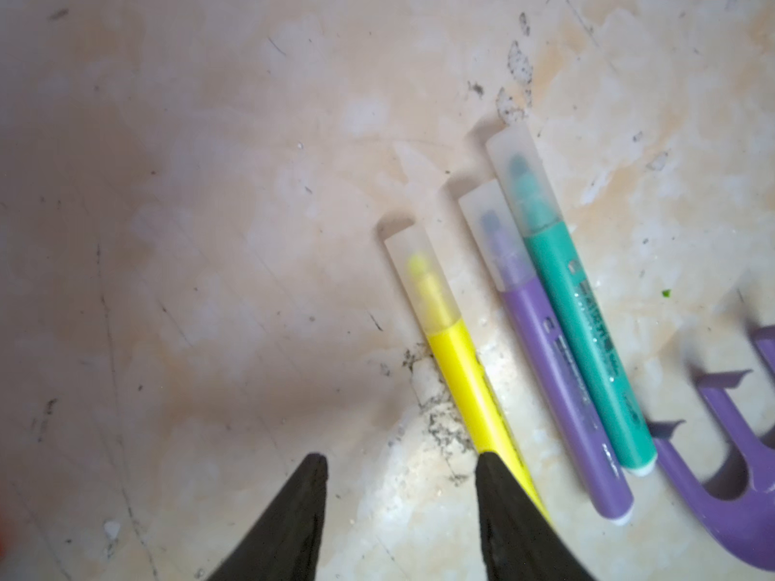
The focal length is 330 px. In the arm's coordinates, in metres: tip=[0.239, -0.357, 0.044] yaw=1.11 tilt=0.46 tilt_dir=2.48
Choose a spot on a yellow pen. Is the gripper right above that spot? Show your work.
Yellow pen: at (452, 352)
Spot straight below the gripper: (391, 424)
Offset right in the image ≈ 0.021 m
Offset up in the image ≈ 0.028 m
Image right, in the arm's axes = (cos(yaw), sin(yaw)) = (cos(1.11), sin(1.11)) = (0.445, 0.896)
Image up, in the arm's axes = (-sin(yaw), cos(yaw)) = (-0.896, 0.445)
Move = offset right · image right + offset up · image up = 0.021 · (0.445, 0.896) + 0.028 · (-0.896, 0.445) = (-0.016, 0.031) m
Target = tip + move = (0.239, -0.357) + (-0.016, 0.031) = (0.223, -0.326) m
Length of the move = √((-0.016)² + 0.031²) = 0.035 m
Lined up (within 0.02 m)? 0.035 ≥ 0.02, so no
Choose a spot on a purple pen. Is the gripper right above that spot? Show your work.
Purple pen: at (558, 383)
Spot straight below the gripper: (391, 424)
Offset right in the image ≈ 0.061 m
Offset up in the image ≈ 0.016 m
Image right, in the arm's axes = (cos(yaw), sin(yaw)) = (cos(1.11), sin(1.11)) = (0.445, 0.896)
Image up, in the arm's axes = (-sin(yaw), cos(yaw)) = (-0.896, 0.445)
Move = offset right · image right + offset up · image up = 0.061 · (0.445, 0.896) + 0.016 · (-0.896, 0.445) = (0.013, 0.062) m
Target = tip + move = (0.239, -0.357) + (0.013, 0.062) = (0.252, -0.295) m
Length of the move = √(0.013² + 0.062²) = 0.063 m
Lined up (within 0.02 m)? 0.063 ≥ 0.02, so no
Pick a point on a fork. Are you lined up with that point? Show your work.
Fork: at (759, 452)
Spot straight below the gripper: (391, 424)
Offset right in the image ≈ 0.154 m
Offset up in the image ≈ -0.016 m
Image right, in the arm's axes = (cos(yaw), sin(yaw)) = (cos(1.11), sin(1.11)) = (0.445, 0.896)
Image up, in the arm's axes = (-sin(yaw), cos(yaw)) = (-0.896, 0.445)
Move = offset right · image right + offset up · image up = 0.154 · (0.445, 0.896) + (-0.016) · (-0.896, 0.445) = (0.083, 0.131) m
Target = tip + move = (0.239, -0.357) + (0.083, 0.131) = (0.322, -0.226) m
Length of the move = √(0.083² + 0.131²) = 0.155 m
Lined up (within 0.02 m)? 0.155 ≥ 0.02, so no
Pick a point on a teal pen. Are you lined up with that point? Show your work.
Teal pen: at (584, 342)
Spot straight below the gripper: (391, 424)
Offset right in the image ≈ 0.071 m
Offset up in the image ≈ 0.031 m
Image right, in the arm's axes = (cos(yaw), sin(yaw)) = (cos(1.11), sin(1.11)) = (0.445, 0.896)
Image up, in the arm's axes = (-sin(yaw), cos(yaw)) = (-0.896, 0.445)
Move = offset right · image right + offset up · image up = 0.071 · (0.445, 0.896) + 0.031 · (-0.896, 0.445) = (0.004, 0.077) m
Target = tip + move = (0.239, -0.357) + (0.004, 0.077) = (0.243, -0.280) m
Length of the move = √(0.004² + 0.077²) = 0.077 m
Lined up (within 0.02 m)? 0.077 ≥ 0.02, so no
